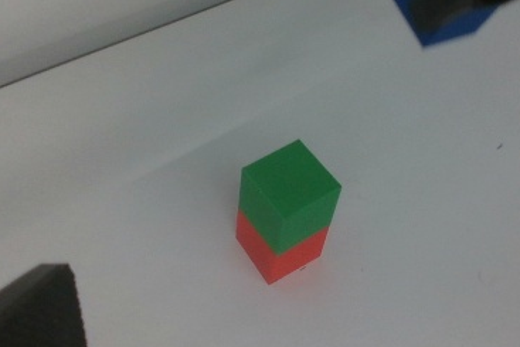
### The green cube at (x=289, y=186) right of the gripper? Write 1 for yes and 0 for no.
0

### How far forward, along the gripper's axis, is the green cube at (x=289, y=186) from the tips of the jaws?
The remaining forward travel before the fingers are even with the green cube at (x=289, y=186) is 287 millimeters.

